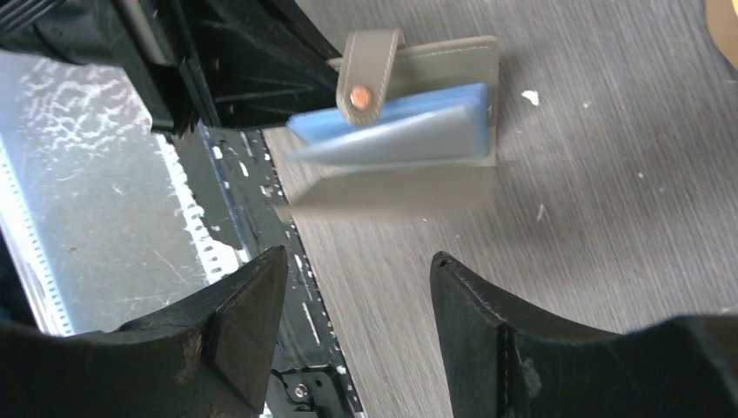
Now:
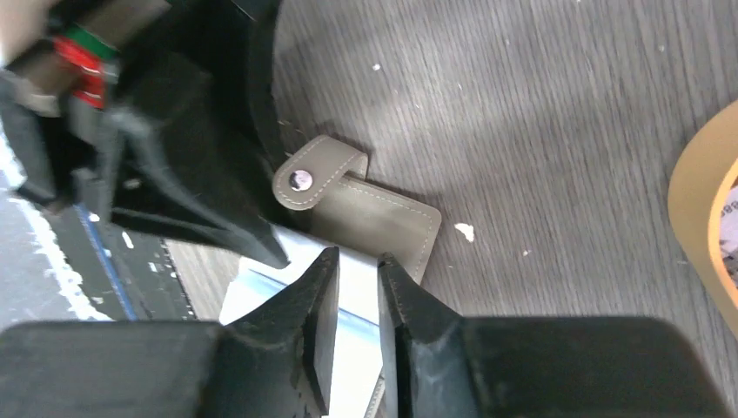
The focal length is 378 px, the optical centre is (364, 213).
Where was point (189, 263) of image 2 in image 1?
[293, 179]
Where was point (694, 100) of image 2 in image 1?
out of view
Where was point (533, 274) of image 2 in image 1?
[594, 124]
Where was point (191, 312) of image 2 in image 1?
[293, 225]
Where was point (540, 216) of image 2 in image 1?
[595, 69]
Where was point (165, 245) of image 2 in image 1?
[275, 167]
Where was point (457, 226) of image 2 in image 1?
[523, 94]
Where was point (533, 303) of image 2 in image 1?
[597, 151]
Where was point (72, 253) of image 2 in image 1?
[198, 190]
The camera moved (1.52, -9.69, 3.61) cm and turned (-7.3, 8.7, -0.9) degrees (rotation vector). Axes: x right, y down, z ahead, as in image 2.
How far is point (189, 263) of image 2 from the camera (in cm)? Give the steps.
In image 1: (293, 179)
Lens distortion: small
Without the rotation = (293, 179) rotated by (7.3, -8.7, 0.9) degrees = (230, 125)
Disparity in y = 125 − 263 = -138 px
Pixels from centre = 125 − 213 = -88 px
Depth = (focal length × move down − pixels from centre × move ahead) ÷ disparity = (378 × (-9.69) − (-88) × 3.61) ÷ (-138) = (-3662.82 − (-317.68)) ÷ (-138) = -3345.14 ÷ (-138) = 24.2 cm
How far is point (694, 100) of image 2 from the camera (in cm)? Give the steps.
In image 1: out of view, so can't triangulate
Depth ≈ 12.9 cm
